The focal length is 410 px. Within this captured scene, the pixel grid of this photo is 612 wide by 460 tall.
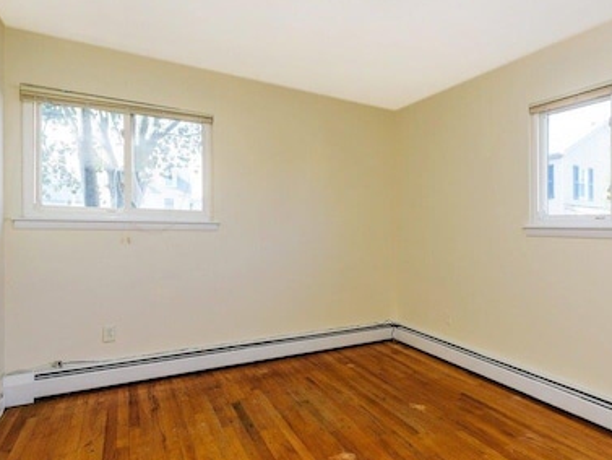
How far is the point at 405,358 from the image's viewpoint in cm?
350

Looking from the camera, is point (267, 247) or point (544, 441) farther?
point (267, 247)

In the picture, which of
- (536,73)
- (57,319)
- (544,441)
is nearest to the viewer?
(544,441)

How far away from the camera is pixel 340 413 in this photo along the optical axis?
251cm

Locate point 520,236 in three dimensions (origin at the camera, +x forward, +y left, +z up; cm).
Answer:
(270, -153, -5)

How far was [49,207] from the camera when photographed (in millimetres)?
3077

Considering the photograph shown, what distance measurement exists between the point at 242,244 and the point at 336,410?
62.5 inches

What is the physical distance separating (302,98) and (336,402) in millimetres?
2586

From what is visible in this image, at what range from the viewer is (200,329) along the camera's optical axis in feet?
11.2

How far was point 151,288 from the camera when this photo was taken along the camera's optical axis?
3.28 meters

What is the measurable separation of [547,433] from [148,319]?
2775 mm

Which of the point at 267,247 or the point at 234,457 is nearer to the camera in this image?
the point at 234,457

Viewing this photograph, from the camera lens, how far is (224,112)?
3.49 meters

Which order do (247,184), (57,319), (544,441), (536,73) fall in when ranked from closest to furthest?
(544,441) < (536,73) < (57,319) < (247,184)

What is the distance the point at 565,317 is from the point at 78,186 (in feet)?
11.1

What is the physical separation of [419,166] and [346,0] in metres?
1.90

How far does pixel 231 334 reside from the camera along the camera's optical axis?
3.51 metres

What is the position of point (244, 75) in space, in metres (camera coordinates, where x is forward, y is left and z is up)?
(3.50, 0.46, 1.26)

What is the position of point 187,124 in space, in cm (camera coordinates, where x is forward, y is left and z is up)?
(345, 89, 83)

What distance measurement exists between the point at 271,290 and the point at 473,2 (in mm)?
2622

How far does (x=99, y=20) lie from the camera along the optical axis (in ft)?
8.99

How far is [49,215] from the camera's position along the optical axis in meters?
3.05

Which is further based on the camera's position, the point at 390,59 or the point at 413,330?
the point at 413,330
